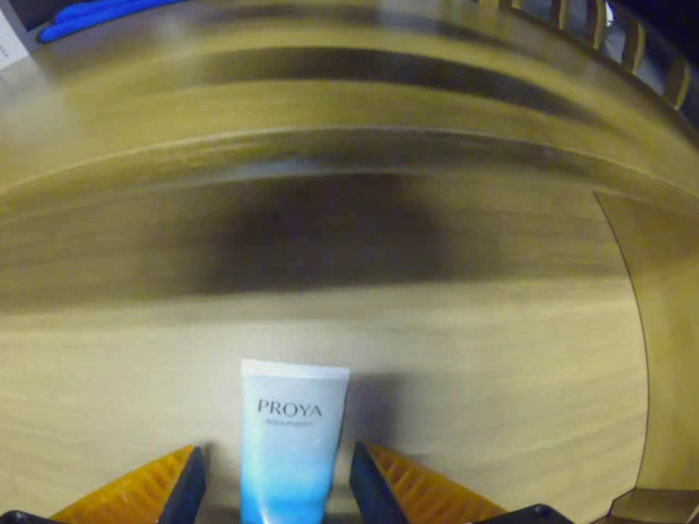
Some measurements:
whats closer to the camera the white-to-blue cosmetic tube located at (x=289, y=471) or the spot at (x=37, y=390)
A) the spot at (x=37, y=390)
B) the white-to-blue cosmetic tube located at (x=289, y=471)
B)
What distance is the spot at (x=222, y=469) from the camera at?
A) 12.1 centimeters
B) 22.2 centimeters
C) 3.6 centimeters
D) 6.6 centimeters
A)
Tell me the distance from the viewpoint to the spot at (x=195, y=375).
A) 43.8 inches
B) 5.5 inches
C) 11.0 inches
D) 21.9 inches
B)
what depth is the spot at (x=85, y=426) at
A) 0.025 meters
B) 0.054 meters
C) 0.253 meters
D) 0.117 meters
D)
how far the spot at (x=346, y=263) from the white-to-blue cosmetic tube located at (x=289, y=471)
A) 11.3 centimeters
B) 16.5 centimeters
A)
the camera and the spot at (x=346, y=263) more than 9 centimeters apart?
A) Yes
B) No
A)
